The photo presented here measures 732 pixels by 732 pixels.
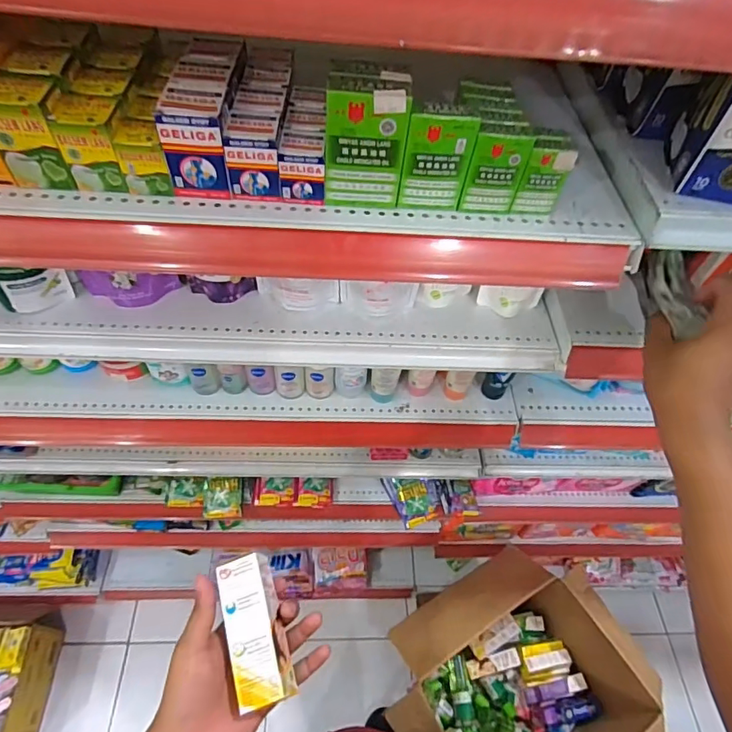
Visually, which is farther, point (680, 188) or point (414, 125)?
point (680, 188)

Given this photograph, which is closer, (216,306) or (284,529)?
(216,306)

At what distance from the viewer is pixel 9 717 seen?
112.7 centimetres

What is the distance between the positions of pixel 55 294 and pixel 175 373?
17.2 centimetres

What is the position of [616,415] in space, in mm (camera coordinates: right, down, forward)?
(361, 71, 700)

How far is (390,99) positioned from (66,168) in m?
0.262

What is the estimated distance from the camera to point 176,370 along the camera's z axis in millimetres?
658

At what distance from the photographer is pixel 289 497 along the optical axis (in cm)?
94.0

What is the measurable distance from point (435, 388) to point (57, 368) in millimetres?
533

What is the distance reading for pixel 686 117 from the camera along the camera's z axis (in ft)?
1.385

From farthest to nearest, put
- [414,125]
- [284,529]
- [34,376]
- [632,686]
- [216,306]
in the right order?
[284,529]
[632,686]
[34,376]
[216,306]
[414,125]

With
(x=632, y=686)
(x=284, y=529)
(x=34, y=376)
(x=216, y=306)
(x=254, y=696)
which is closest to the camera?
(x=254, y=696)

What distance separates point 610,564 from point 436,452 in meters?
0.928

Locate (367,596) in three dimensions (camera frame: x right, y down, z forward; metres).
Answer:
(0.003, 0.676, 1.422)

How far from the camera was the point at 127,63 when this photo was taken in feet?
1.347

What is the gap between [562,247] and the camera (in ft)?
1.374

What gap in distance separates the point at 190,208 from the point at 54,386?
0.430 meters

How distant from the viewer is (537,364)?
1.881 feet

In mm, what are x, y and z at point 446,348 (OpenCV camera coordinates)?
(94, -20, 565)

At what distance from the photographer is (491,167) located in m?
0.389

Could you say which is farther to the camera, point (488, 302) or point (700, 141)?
point (488, 302)

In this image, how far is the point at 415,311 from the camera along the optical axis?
1.933ft

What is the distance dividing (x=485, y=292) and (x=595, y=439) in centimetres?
41.0
